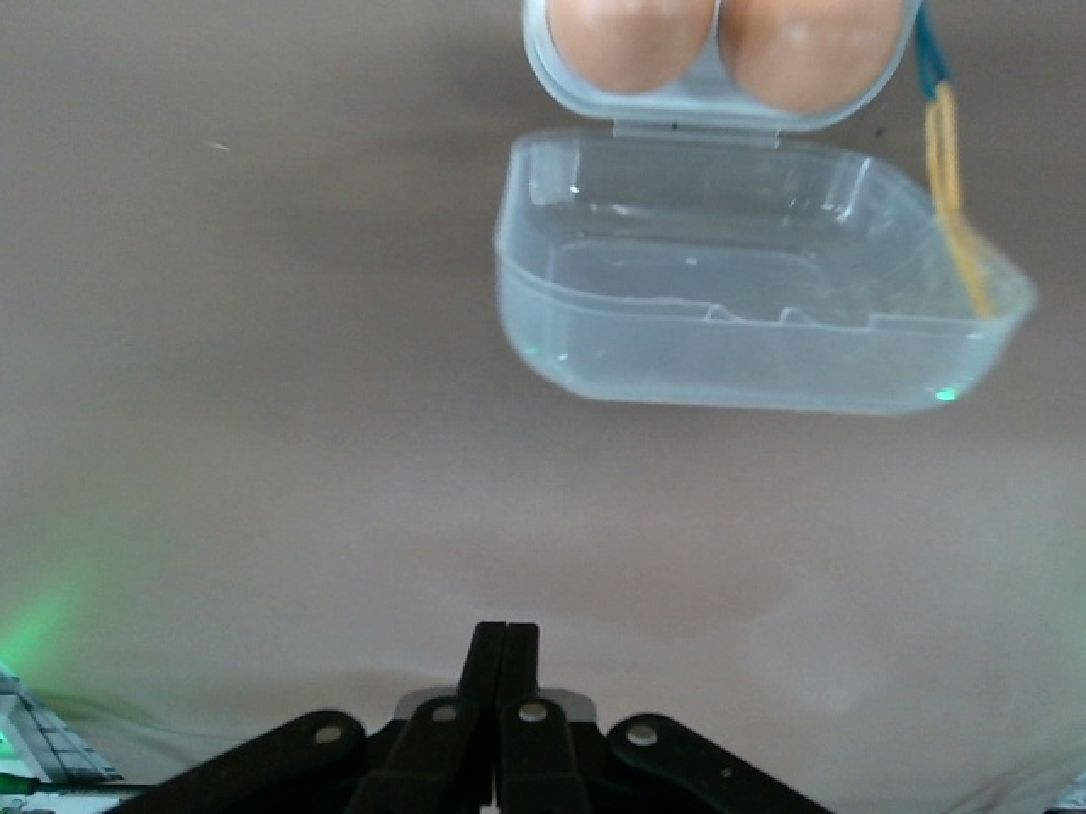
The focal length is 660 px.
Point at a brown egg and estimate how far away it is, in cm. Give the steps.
Position in the image: (628, 46)
Edges: (555, 46), (703, 46)
Apparent size = 703 - 555 = 148 px
Physical size ≈ 3.7 cm
Distance from the camera = focal length × physical size / apparent size = 660 × 3.7 / 148 = 16.5 cm
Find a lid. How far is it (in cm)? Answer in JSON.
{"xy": [706, 97], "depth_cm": 18.7}
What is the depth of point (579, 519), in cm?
35.4
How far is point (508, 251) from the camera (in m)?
0.243
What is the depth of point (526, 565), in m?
0.379
